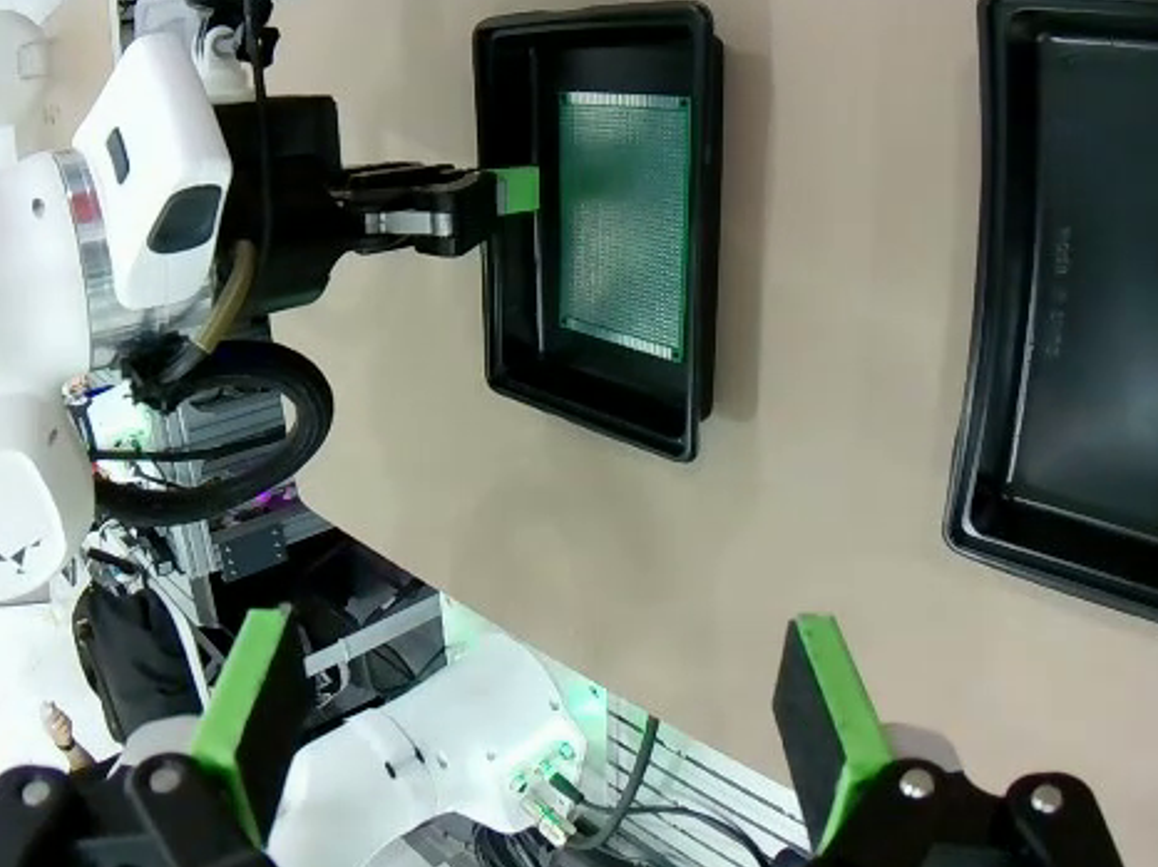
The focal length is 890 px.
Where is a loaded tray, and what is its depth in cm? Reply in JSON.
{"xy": [592, 403], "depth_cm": 42.2}
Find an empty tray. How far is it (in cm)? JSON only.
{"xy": [1149, 311], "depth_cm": 23.9}
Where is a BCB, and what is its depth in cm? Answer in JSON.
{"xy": [622, 222], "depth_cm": 40.9}
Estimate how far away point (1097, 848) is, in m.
0.074
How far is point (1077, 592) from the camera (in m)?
0.252
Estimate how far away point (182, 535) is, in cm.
169.9
